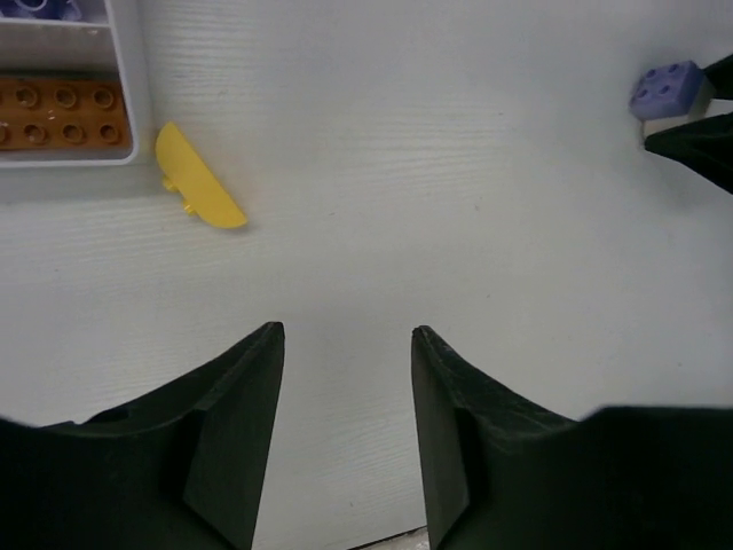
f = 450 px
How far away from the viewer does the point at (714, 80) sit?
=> 31.6 cm.
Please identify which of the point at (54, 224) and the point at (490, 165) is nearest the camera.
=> The point at (54, 224).
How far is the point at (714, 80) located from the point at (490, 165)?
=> 17.2 cm.
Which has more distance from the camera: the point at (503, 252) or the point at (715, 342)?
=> The point at (715, 342).
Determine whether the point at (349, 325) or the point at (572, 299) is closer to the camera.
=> The point at (349, 325).
